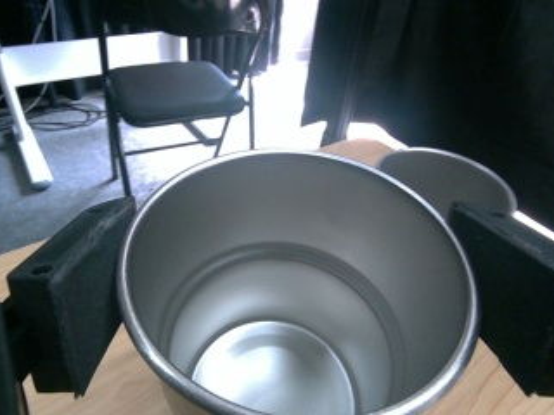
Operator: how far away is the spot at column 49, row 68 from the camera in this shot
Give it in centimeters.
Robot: 149.5 cm.
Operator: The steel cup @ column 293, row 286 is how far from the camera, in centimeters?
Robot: 12.8 cm.
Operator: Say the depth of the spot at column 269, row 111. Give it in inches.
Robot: 81.9 in.
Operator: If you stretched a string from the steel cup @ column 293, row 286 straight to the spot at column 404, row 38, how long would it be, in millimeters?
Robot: 1531 mm.
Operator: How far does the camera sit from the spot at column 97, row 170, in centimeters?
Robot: 148.2 cm.
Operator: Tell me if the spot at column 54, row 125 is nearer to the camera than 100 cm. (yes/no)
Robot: No.
